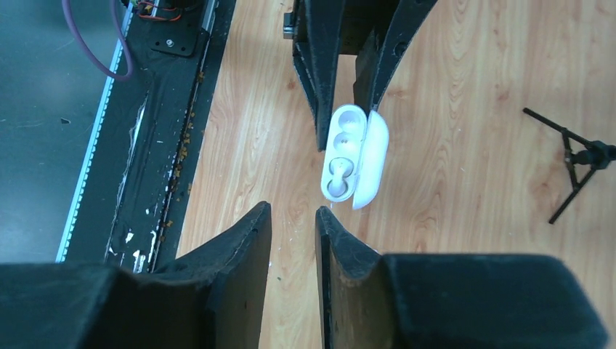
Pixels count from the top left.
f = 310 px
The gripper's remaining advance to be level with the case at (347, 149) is 6.2cm.
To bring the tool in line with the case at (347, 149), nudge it right.
